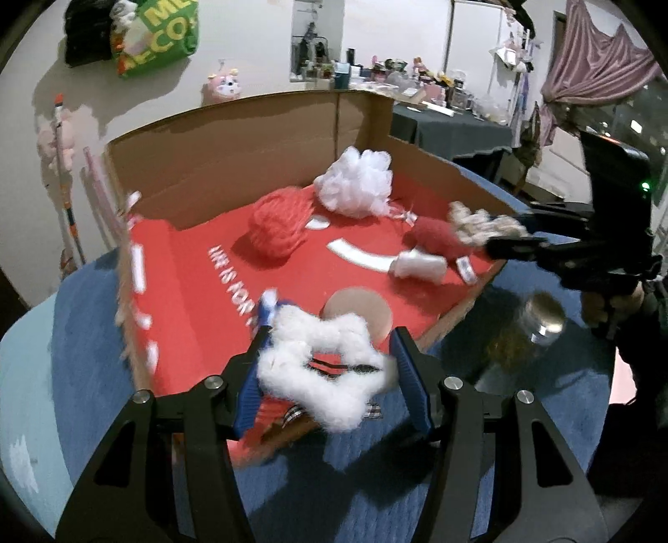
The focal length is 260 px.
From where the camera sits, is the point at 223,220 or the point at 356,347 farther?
the point at 223,220

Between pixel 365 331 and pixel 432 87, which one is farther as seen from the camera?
pixel 432 87

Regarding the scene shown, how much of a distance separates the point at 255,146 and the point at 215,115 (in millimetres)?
65

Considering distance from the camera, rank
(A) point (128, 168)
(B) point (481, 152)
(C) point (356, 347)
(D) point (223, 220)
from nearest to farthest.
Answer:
1. (C) point (356, 347)
2. (A) point (128, 168)
3. (D) point (223, 220)
4. (B) point (481, 152)

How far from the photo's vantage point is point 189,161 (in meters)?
0.23

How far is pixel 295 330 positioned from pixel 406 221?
0.25 m

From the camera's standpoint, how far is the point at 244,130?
0.25 metres

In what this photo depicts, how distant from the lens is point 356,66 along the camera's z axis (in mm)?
1016

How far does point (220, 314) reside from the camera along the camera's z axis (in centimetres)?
19.7

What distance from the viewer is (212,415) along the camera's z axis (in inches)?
2.38

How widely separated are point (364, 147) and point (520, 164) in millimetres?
2301

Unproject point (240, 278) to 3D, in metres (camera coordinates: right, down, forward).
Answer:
(-0.085, 0.011, 0.228)

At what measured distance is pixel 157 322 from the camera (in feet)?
0.51

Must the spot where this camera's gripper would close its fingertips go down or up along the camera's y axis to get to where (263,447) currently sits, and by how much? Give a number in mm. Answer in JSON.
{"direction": "down", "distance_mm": 57}

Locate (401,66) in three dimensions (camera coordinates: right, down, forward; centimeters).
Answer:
(39.4, -113.1, 109.0)

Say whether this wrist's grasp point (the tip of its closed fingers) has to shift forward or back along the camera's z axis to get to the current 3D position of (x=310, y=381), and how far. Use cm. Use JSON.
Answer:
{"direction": "back", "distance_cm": 4.3}

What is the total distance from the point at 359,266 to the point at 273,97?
0.21 meters

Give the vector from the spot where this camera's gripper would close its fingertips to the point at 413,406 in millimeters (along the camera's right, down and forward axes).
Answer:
(30, 15, -51)

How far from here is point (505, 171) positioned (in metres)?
1.92

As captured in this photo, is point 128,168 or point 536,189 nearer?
point 128,168

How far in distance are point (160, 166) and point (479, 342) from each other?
1.165 feet

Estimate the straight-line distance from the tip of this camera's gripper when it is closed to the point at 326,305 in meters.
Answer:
0.07

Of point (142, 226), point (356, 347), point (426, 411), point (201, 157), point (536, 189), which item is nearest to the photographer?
point (426, 411)

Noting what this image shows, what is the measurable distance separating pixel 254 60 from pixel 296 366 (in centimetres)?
122.5

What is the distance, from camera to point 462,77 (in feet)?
4.43

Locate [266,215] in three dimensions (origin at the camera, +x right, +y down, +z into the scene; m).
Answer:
(-0.058, -0.045, 0.222)

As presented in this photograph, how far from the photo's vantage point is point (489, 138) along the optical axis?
3.623 ft
